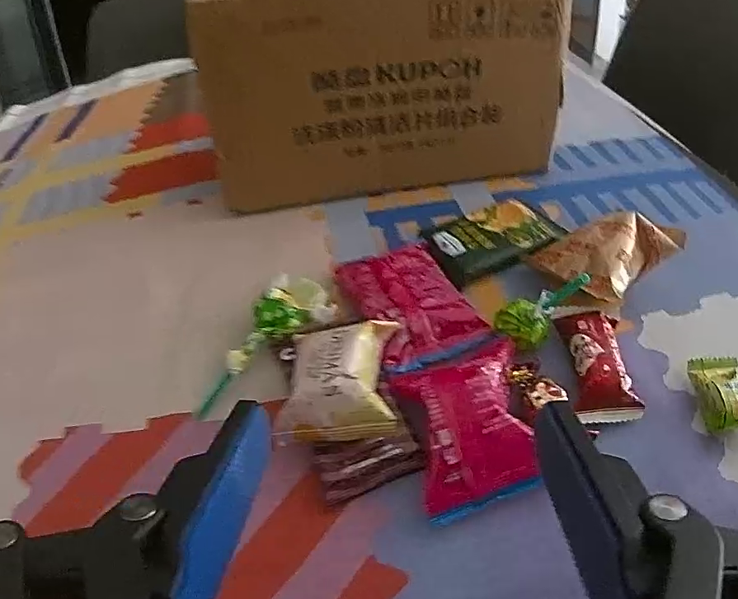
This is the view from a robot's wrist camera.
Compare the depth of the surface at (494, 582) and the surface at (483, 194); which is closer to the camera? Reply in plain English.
The closer one is the surface at (494, 582).

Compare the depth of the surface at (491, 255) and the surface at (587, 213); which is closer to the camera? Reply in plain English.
The closer one is the surface at (491, 255).

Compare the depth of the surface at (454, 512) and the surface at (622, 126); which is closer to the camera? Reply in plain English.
The closer one is the surface at (454, 512).

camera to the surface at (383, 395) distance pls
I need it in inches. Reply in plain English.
The camera is 8 inches from the surface at (383, 395).

